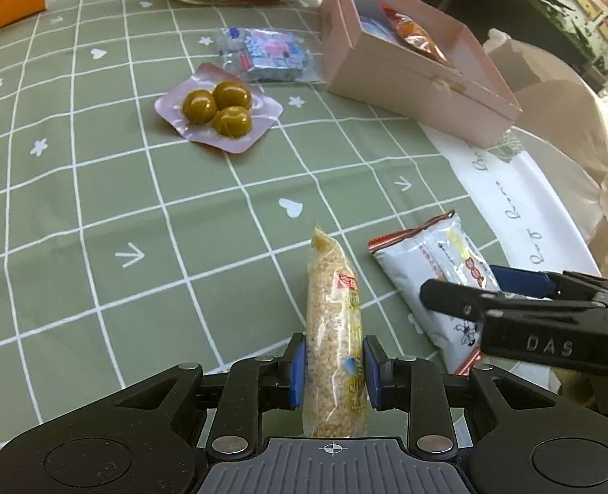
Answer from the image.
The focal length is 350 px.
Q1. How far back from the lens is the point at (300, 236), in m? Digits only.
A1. 0.21

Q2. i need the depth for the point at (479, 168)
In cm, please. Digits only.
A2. 32

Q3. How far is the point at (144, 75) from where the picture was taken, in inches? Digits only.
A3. 9

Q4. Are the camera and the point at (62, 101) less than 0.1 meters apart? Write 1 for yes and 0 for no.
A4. 0

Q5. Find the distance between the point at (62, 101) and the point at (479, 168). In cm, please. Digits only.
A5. 38

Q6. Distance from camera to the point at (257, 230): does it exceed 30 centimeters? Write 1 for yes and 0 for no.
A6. 0

